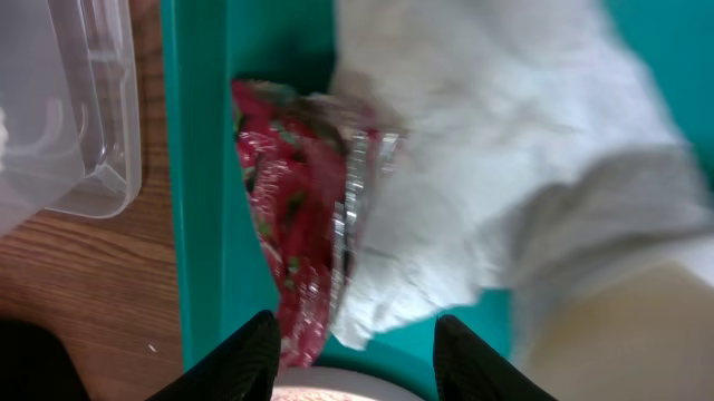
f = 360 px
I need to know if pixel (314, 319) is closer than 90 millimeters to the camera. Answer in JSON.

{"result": false}

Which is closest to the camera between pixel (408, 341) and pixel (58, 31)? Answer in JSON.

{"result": "pixel (58, 31)"}

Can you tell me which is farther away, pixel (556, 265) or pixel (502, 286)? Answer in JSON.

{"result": "pixel (502, 286)"}

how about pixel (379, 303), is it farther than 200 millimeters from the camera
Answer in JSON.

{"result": false}

